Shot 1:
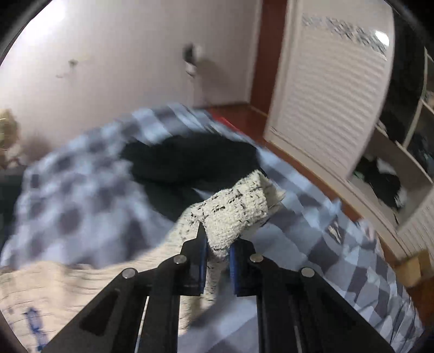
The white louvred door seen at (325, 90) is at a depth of 94.6 centimeters.
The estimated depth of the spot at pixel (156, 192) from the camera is 42.0 centimeters.
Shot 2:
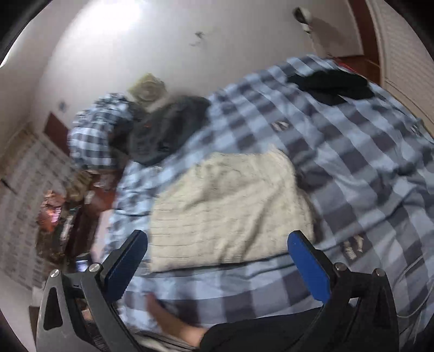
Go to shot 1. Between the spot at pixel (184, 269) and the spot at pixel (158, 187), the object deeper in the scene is the spot at pixel (158, 187).
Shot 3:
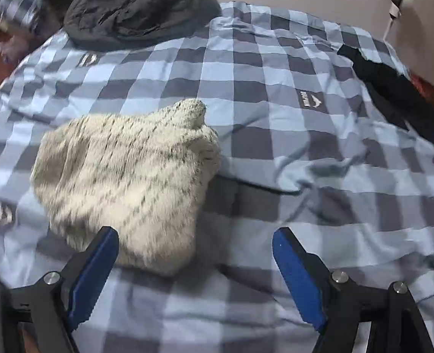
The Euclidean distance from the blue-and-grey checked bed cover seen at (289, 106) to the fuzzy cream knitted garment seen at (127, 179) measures 40.0 centimeters.
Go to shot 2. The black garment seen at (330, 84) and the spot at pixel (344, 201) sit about 57.5 centimeters from each other.
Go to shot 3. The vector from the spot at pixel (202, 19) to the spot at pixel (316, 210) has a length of 68.1 centimeters.
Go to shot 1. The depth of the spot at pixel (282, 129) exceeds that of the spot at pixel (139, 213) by 114.7 centimeters.
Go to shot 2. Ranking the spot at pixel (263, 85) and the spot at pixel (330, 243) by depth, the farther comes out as the spot at pixel (263, 85).
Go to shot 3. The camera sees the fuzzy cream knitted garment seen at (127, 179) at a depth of 25.3 centimeters.
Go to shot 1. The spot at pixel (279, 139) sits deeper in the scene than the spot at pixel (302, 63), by 64.6 centimeters.
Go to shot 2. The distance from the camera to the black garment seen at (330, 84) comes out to 52.7 centimeters.
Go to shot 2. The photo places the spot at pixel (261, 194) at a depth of 45.7 centimeters.
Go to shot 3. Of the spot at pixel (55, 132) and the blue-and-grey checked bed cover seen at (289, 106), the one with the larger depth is the blue-and-grey checked bed cover seen at (289, 106).
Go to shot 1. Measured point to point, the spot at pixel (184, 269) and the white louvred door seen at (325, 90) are 146.5 centimeters apart.
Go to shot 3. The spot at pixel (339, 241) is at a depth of 34.8 centimeters.
